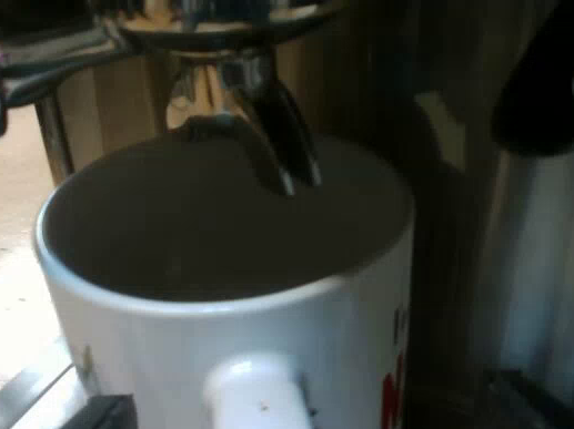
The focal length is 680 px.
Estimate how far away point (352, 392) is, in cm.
13.9
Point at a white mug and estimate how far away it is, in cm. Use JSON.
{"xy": [244, 307], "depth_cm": 12.0}
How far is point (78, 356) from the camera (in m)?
0.14
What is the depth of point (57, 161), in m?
0.21
